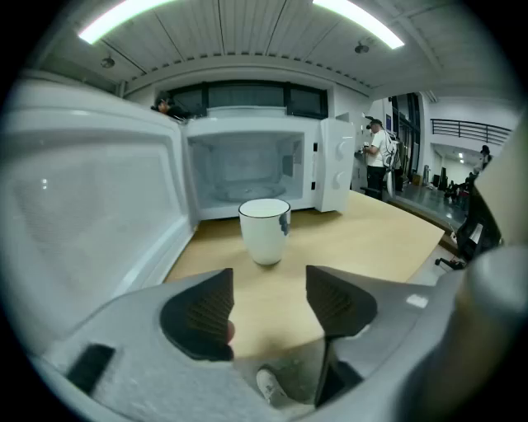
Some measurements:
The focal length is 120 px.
Question: Looking at the picture, what's the actual width of the white cup @ (264,230)? Answer in millimetres.
Answer: ~73 mm

Question: Of the white microwave @ (256,169) and the white cup @ (264,230), which one is farther from the camera?
Answer: the white microwave

Question: how big is the white cup @ (264,230) lengthwise
Answer in millimetres.
Answer: ~119 mm

